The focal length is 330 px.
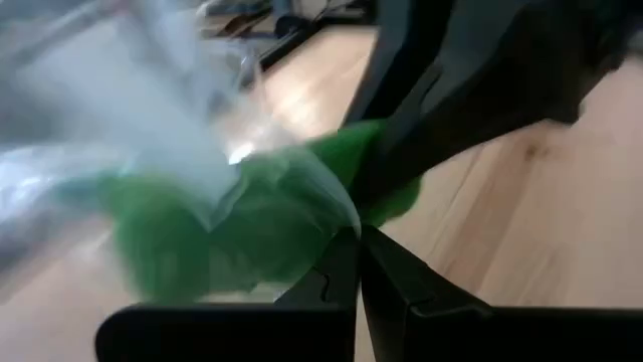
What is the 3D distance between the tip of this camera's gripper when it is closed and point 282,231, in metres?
0.024

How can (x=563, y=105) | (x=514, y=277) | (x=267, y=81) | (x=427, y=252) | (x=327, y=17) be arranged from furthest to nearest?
(x=327, y=17), (x=267, y=81), (x=427, y=252), (x=514, y=277), (x=563, y=105)

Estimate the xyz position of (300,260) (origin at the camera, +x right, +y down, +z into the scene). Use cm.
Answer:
(-0.8, 2.7, 11.5)

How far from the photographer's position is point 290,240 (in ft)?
0.368

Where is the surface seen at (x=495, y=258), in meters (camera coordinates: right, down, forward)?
(0.121, 0.053, 0.227)

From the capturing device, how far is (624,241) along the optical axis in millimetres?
214

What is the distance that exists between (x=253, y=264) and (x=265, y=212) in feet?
0.068

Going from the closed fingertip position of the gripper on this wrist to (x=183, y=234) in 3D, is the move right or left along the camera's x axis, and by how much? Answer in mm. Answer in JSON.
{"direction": "left", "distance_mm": 56}

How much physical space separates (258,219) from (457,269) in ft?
0.572

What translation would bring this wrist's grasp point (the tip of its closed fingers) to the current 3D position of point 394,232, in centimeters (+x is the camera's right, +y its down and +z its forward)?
(4.6, 2.0, 15.2)

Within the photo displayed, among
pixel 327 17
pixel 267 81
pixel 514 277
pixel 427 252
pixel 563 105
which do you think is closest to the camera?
pixel 563 105

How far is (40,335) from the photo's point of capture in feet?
0.901

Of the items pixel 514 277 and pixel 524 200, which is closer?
pixel 514 277

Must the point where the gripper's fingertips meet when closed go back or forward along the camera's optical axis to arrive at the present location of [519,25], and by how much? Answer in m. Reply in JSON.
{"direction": "back", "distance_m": 0.029}

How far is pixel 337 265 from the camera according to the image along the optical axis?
0.243 feet

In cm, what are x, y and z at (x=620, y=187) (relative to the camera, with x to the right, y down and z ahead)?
(22.3, 0.3, 24.2)

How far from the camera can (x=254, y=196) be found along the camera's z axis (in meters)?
0.105

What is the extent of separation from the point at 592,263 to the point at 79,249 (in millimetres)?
446

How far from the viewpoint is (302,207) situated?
108mm

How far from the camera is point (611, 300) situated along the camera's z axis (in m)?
0.193

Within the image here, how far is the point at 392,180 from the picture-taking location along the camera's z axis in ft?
0.378

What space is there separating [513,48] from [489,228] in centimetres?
18.8

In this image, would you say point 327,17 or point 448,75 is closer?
point 448,75

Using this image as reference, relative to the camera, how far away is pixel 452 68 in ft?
0.320

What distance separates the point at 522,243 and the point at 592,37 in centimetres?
17.9

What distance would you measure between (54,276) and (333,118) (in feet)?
1.097
